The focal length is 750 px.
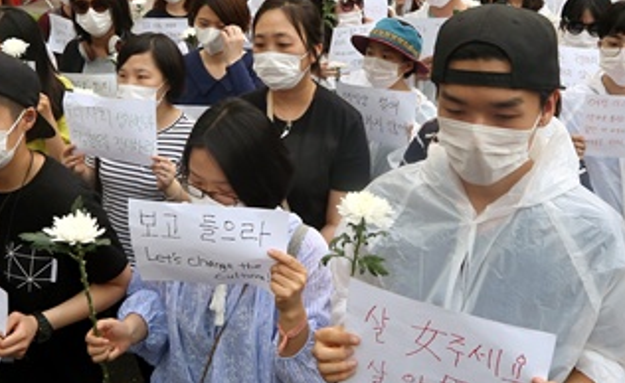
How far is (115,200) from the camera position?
3.49m

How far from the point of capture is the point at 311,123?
10.7ft

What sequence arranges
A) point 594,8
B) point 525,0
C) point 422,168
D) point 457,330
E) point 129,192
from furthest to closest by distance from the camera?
point 525,0 → point 594,8 → point 129,192 → point 422,168 → point 457,330

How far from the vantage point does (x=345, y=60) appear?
5.02 metres

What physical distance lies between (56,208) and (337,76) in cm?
268

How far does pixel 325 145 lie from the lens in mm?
3215

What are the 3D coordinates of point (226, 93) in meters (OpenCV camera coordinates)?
(-0.48, -0.55, 4.41)

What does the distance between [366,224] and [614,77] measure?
7.84ft

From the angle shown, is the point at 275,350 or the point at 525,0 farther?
the point at 525,0

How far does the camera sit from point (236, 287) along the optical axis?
222 centimetres

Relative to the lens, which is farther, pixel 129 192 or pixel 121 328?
pixel 129 192

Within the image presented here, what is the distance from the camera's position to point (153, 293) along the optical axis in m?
2.34

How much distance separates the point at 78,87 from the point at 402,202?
253 centimetres

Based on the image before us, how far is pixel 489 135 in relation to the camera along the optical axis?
165 cm

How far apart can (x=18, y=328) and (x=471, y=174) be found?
52.4 inches

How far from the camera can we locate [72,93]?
3.36m

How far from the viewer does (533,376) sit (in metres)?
1.52

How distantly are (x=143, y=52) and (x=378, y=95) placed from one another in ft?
3.64

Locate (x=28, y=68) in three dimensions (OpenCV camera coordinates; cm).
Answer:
(-90, -39, 252)

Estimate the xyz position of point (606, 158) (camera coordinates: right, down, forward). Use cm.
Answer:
(131, -15, 328)

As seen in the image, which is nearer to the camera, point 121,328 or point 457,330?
point 457,330

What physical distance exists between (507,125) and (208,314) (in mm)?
1069

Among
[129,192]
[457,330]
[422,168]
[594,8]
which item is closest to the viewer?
[457,330]
